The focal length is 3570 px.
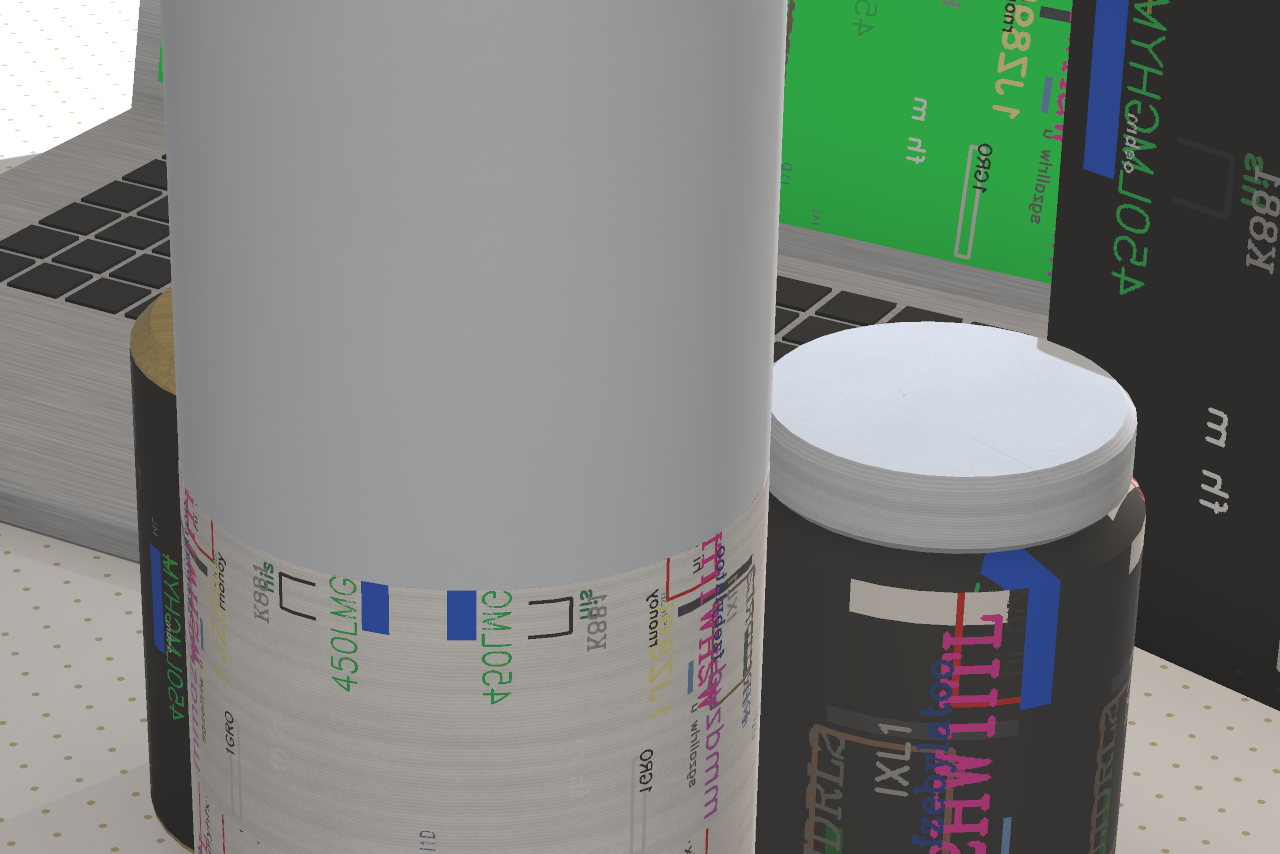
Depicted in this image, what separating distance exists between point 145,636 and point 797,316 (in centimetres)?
27.3

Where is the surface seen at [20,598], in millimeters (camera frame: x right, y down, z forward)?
(-141, 39, 811)

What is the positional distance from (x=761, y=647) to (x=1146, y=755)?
23.6 centimetres

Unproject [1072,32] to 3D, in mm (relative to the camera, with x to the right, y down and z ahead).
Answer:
(92, -84, 759)

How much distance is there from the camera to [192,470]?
51.5 centimetres

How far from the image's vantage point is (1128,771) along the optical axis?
2.468 ft

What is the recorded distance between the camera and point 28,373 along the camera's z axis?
35.07 inches

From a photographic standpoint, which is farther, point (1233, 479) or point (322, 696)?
point (1233, 479)

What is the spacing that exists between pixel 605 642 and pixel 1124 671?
177mm

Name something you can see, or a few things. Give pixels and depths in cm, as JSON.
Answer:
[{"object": "jar", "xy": [946, 596], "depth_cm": 62.0}]

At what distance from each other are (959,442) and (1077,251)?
0.521 feet

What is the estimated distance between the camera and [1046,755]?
64.0 centimetres

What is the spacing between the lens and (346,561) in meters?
0.496

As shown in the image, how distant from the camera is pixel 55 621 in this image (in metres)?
0.802

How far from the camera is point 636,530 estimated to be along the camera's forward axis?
0.498 meters

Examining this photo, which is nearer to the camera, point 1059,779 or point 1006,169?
point 1059,779

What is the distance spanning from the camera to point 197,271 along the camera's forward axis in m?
0.497

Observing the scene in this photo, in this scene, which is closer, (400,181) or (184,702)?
(400,181)
